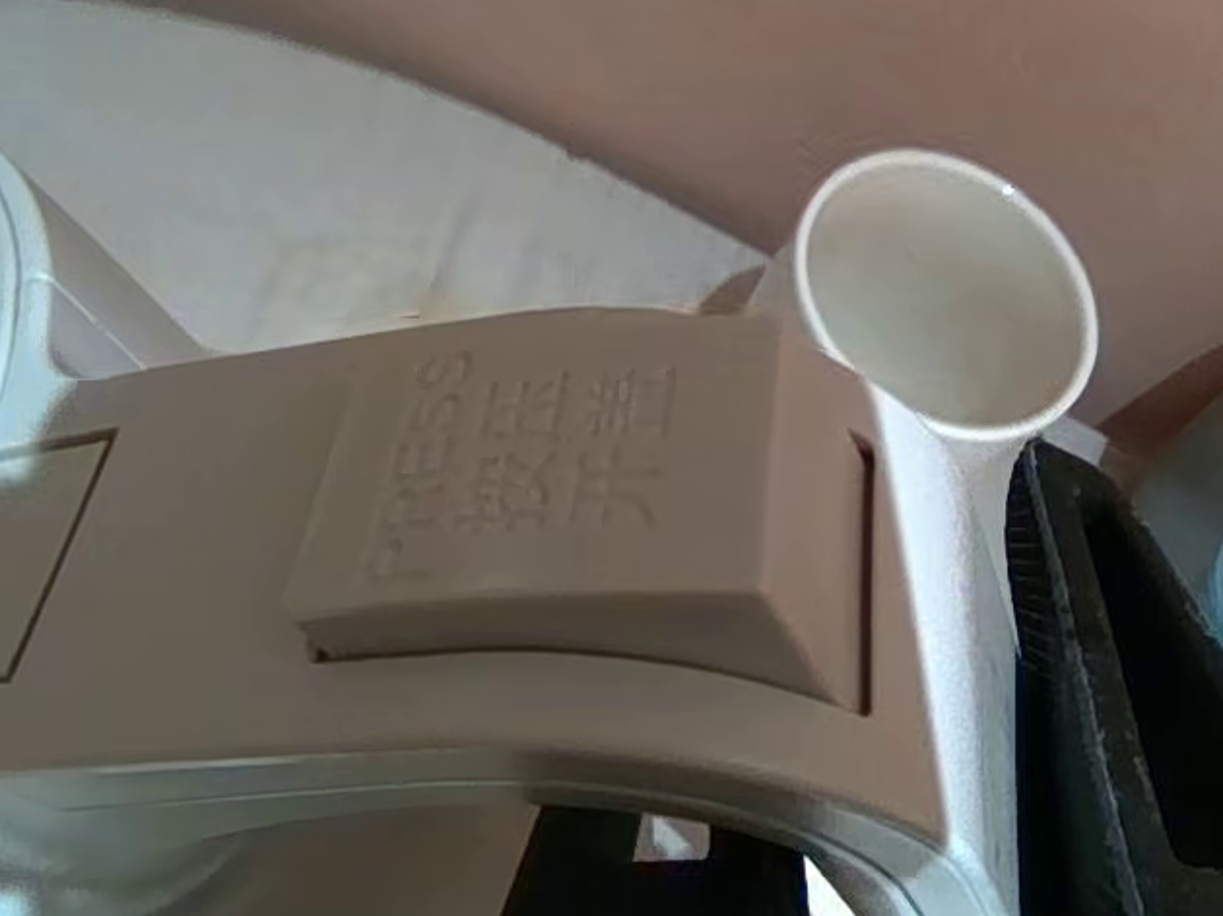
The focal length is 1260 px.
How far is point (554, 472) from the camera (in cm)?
6.4
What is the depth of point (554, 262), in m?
0.361
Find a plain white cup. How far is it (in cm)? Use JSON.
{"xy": [925, 274], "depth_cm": 30.4}
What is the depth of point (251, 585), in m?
0.066
